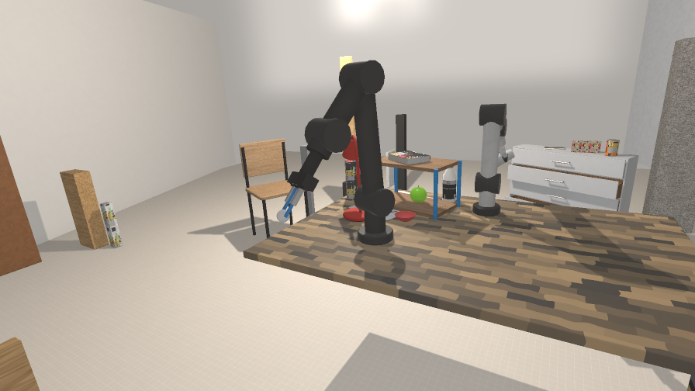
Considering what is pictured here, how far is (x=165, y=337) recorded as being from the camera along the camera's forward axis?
196.4 centimetres

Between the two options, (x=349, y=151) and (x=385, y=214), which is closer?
(x=385, y=214)

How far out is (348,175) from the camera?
5.934 ft

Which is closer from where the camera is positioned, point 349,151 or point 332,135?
point 332,135

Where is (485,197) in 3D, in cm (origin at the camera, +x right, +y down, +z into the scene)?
(58.4, 0.8, 151.2)

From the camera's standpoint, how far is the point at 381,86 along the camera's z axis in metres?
1.15

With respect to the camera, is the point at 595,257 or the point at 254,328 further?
the point at 254,328

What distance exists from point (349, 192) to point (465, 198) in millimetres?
579

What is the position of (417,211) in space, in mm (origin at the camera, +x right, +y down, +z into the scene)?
(310, 70, 1572)

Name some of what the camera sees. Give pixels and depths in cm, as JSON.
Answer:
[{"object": "book", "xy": [409, 157], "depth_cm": 157.1}, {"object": "bottle", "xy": [449, 185], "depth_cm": 169.6}, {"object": "bowl", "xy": [405, 216], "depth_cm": 154.8}]

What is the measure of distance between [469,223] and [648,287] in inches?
23.73

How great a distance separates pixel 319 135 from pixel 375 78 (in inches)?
10.34

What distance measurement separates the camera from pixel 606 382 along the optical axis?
1519mm

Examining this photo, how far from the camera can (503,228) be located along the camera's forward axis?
138.1cm

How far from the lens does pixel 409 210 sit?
159.6cm

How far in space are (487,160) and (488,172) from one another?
0.170 ft

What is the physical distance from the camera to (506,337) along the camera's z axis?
5.962 feet

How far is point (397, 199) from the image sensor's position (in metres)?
1.75
